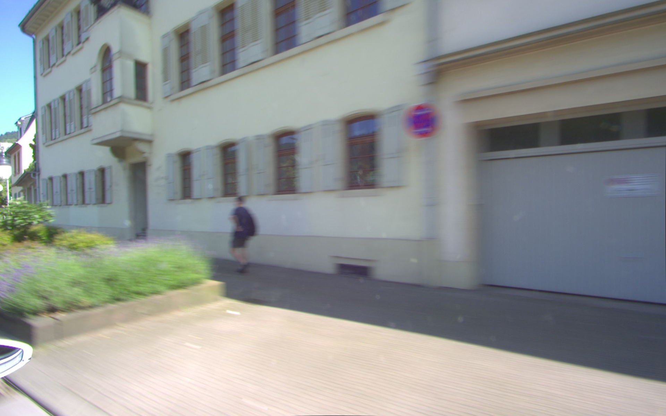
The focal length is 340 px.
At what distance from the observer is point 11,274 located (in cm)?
435

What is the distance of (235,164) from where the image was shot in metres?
9.57

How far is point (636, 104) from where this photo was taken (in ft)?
15.5

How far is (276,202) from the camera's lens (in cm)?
841

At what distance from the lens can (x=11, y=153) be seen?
3391 centimetres

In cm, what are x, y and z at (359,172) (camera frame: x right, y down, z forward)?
(58, -90, 768)

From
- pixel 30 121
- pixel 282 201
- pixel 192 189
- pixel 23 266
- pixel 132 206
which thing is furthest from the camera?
pixel 30 121

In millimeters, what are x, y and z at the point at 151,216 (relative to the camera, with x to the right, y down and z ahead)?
(-6458, 87, 12112)

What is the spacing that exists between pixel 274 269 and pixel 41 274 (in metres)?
4.53

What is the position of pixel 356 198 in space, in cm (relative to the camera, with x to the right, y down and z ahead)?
(48, -32, 699)

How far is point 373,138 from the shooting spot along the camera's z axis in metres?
6.89

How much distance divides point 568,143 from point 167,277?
20.8ft

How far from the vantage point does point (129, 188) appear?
1311 cm

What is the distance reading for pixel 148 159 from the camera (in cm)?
1197

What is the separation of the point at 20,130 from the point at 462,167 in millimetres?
42882

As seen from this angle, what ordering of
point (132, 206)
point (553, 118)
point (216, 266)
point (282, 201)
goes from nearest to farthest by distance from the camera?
point (553, 118)
point (282, 201)
point (216, 266)
point (132, 206)

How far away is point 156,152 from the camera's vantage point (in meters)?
11.8

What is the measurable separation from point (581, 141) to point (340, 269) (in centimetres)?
475

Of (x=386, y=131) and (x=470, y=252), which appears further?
(x=386, y=131)

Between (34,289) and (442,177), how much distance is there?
5895mm

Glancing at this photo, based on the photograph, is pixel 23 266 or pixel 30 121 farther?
pixel 30 121

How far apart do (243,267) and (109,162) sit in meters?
10.1
